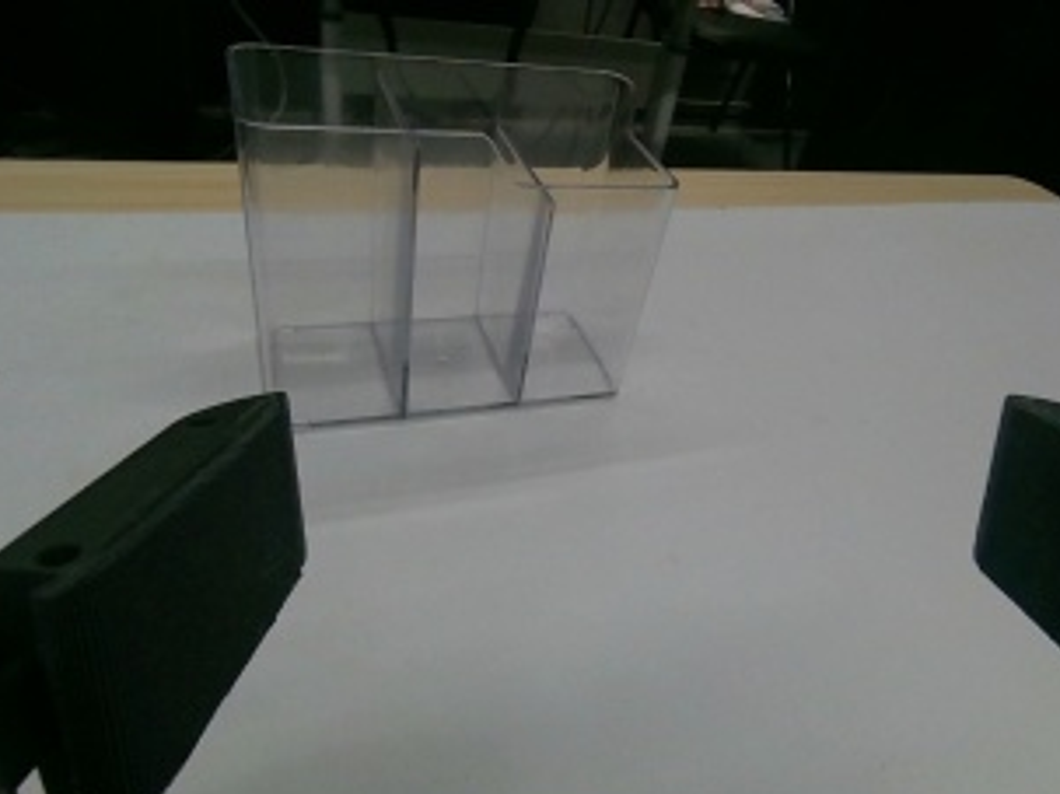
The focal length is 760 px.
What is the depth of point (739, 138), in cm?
220.3
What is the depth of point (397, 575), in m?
0.212
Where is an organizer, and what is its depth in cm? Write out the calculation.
Location: (460, 190)
Endpoints: (249, 238), (674, 195)
Apparent span = sqrt((674 - 249)**2 + (238 - 195)**2) = 427 px
Actual span ~ 12.4 cm
Distance from the camera = focal length * actual span / apparent span = 760 * 12.4 / 427 = 22.1 cm
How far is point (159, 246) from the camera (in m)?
0.309
